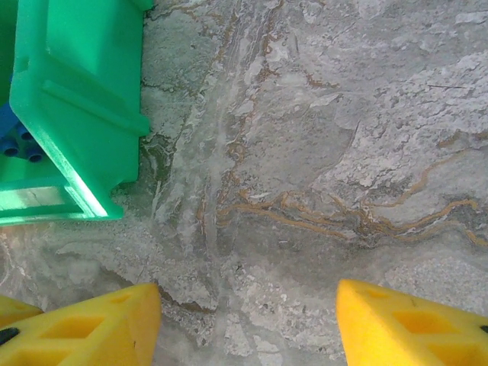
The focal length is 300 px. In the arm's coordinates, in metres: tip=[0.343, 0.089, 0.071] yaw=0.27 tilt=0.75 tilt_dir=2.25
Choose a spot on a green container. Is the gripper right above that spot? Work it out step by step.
Green container: at (70, 52)
Where the gripper would land: (287, 280)
Error right in the picture ≈ -0.083 m
Error up in the picture ≈ 0.106 m
Picture right, in the arm's axes = (cos(yaw), sin(yaw)) = (cos(0.27), sin(0.27)) = (0.964, 0.267)
Picture up, in the arm's axes = (-sin(yaw), cos(yaw)) = (-0.267, 0.964)
Move = error right × picture right + error up × picture up = -0.083 × (0.964, 0.267) + 0.106 × (-0.267, 0.964) = (-0.108, 0.080) m
Target = tip + move = (0.343, 0.089) + (-0.108, 0.080) = (0.235, 0.169) m
Length of the move = √((-0.108)² + 0.080²) = 0.134 m
Lined up (within 0.02 m)? 0.134 ≥ 0.02, so no
